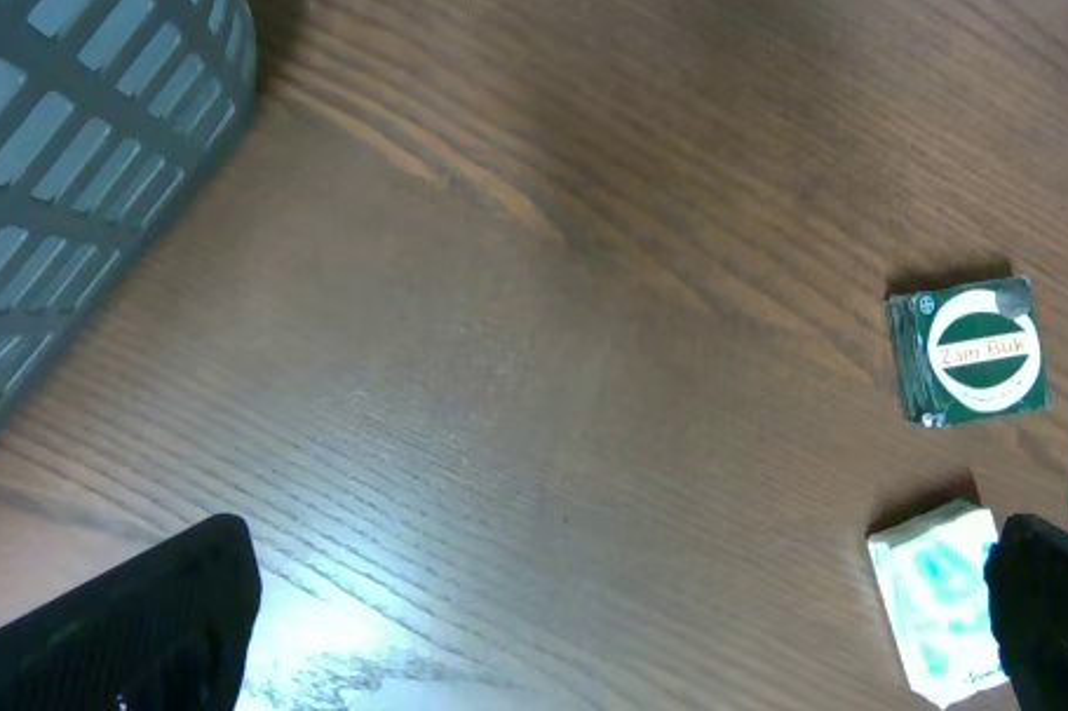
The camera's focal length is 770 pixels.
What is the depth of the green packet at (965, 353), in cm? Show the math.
Actual size ≈ 6.3 cm
Endpoints: (898, 365), (1037, 341)
Size in the image = √((1037 - 898)² + (365 - 341)²) = 141 px
Distance from the camera = focal length · actual size / size in the image = 770 · 6.3 / 141 = 34.4 cm
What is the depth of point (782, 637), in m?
0.344
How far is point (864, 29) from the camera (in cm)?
38.2
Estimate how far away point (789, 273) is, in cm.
36.2
